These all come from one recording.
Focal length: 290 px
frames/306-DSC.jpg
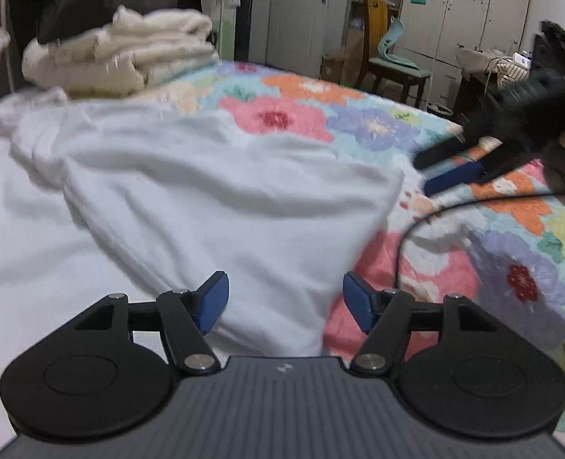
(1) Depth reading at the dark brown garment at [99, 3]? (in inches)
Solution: approx. 12.1 in
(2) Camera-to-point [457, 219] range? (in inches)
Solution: approx. 10.8 in
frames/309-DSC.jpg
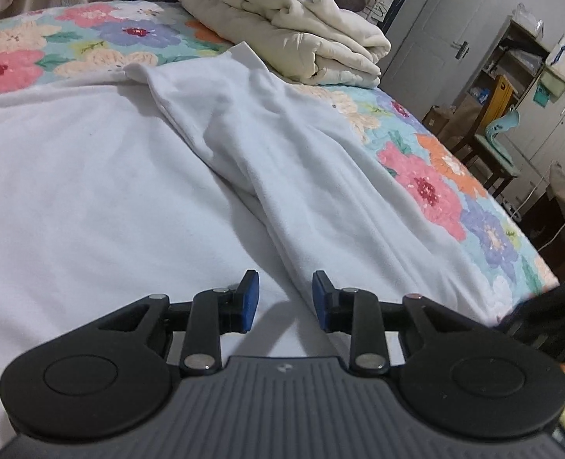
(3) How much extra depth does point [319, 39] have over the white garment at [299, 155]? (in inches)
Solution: approx. 4.5 in
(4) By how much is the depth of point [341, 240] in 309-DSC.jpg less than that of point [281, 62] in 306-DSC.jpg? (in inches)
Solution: 100.5 in
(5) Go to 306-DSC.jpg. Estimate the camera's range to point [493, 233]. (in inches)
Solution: approx. 10.5 in
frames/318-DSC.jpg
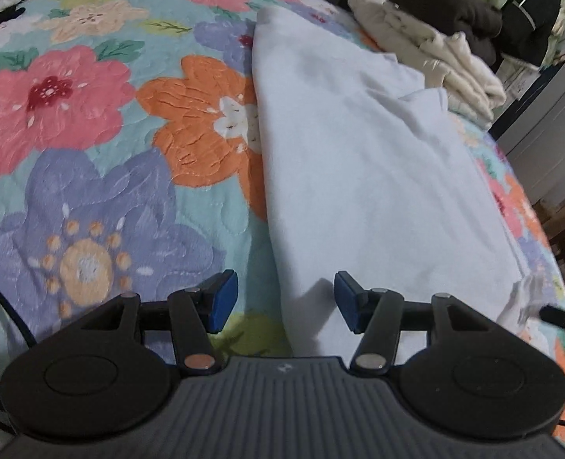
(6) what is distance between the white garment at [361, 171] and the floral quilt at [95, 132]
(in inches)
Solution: approx. 8.3 in
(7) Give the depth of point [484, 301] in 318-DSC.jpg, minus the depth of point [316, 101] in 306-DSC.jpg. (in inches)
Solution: -9.2 in
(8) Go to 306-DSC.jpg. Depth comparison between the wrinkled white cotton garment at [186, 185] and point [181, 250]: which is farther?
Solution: the wrinkled white cotton garment at [186, 185]
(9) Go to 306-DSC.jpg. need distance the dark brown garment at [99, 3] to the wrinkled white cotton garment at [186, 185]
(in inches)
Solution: approx. 16.6 in
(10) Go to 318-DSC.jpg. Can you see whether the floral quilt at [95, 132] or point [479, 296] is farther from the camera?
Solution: point [479, 296]
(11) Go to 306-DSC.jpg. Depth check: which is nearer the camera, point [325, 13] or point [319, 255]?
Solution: point [319, 255]
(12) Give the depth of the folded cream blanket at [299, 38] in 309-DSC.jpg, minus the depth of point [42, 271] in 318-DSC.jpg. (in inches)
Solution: 9.8 in
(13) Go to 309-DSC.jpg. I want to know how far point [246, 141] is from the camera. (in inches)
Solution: approx. 8.9 in
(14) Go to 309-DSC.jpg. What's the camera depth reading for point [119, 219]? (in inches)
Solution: approx. 6.4 in
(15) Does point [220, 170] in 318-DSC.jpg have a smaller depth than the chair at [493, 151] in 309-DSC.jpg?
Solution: yes
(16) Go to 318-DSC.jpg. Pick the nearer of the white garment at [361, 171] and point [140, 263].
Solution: point [140, 263]
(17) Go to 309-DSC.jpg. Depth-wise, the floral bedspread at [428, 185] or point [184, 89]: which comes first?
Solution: point [184, 89]
